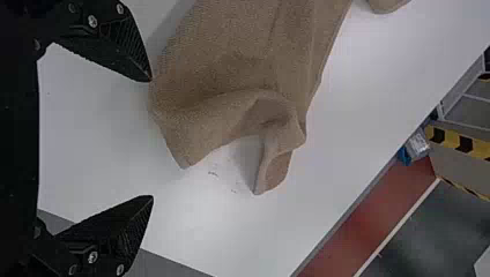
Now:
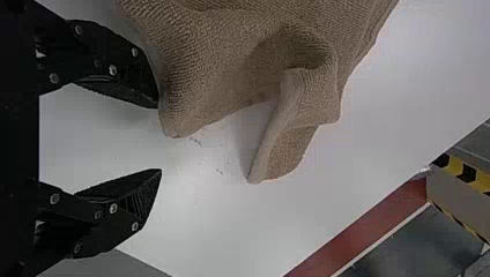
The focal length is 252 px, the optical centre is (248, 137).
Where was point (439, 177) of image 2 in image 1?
[442, 152]
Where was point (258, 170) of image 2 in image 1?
[259, 185]
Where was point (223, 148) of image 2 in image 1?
[232, 174]
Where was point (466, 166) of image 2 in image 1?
[462, 138]
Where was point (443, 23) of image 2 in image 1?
[370, 54]
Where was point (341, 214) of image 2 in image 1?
[334, 204]
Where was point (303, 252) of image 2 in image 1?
[311, 241]
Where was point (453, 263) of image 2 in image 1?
[481, 233]
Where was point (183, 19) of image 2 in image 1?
[196, 111]
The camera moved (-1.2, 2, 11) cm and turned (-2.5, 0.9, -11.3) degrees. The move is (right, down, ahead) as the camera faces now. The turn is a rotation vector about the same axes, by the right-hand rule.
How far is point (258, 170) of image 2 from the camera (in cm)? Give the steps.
Match in image 1: (259, 185)
Lens distortion: small
Corrected for the turn = (259, 185) rotated by (2.5, -0.9, 11.3) degrees = (247, 175)
Shift in x = 247 - 258 = -11 px
Pixels from centre = 247 - 248 = -1 px
Depth = (focal length × move right - pixels from centre × move ahead) / shift = (252 × (-1.2) - (-1) × 11) / (-11) = (-302.4 - (-11)) / (-11) = -291.4 / (-11) = 26.5 cm
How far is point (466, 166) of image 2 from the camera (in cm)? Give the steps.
Match in image 1: (462, 138)
Lens distortion: small
Corrected for the turn = (462, 138) rotated by (2.5, -0.9, 11.3) degrees = (452, 168)
Shift in x = 452 - 466 = -14 px
Pixels from centre = 452 - 248 = 204 px
Depth = (focal length × move right - pixels from centre × move ahead) / shift = (252 × (-1.2) - 204 × 11) / (-14) = (-302.4 - 2244) / (-14) = -2546.4 / (-14) = 181.9 cm
